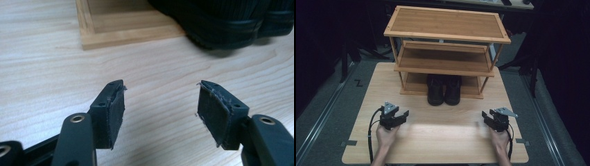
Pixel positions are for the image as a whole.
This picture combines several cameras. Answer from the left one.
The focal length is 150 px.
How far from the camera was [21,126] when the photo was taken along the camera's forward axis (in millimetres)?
137

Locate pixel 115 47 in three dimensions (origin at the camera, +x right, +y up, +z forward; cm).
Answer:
(-4.5, 5.1, 21.5)

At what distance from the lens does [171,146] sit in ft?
0.460

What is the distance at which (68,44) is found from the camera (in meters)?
0.209

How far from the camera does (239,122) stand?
70mm

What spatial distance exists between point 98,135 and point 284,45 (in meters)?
0.335

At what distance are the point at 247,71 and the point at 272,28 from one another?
7.4 cm

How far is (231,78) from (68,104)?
20.2 centimetres

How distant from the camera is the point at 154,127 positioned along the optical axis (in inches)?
5.90

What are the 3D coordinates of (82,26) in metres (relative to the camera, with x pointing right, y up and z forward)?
(-0.095, 0.083, 0.219)

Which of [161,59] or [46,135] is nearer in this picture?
[46,135]

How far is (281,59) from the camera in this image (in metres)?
0.235

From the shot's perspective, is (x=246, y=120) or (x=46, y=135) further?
(x=46, y=135)

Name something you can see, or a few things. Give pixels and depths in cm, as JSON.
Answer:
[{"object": "black shoe sole", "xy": [222, 31], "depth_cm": 18.5}]

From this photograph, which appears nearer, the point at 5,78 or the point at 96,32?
the point at 5,78

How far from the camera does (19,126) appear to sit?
0.137 meters

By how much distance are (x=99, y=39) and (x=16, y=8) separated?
0.549 ft

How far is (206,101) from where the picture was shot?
0.090m
